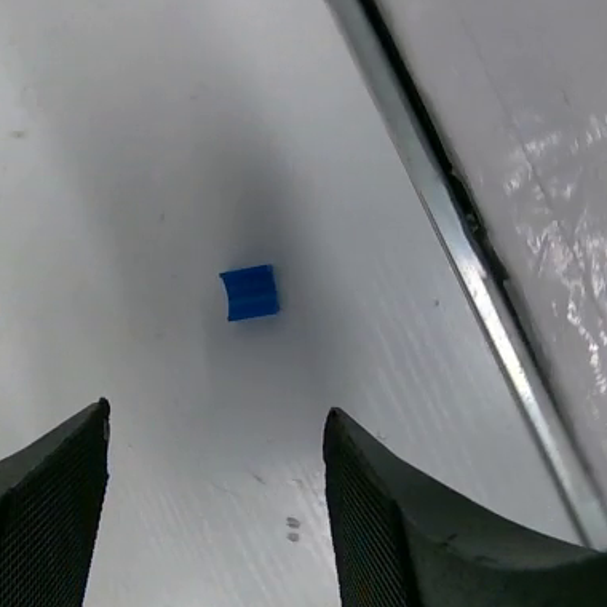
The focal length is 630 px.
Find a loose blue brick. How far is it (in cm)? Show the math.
Position in the image: (248, 293)
Edge pixels: (246, 267), (254, 319)
Apparent size = sqrt((254 - 246)^2 + (319 - 267)^2) = 53 px
Real size: about 1.7 cm
Distance from the camera = focal length * real size / apparent size = 630 * 1.7 / 53 = 20.2 cm
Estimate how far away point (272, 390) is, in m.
0.21
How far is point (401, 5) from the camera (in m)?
0.18
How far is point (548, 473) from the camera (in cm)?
19.4
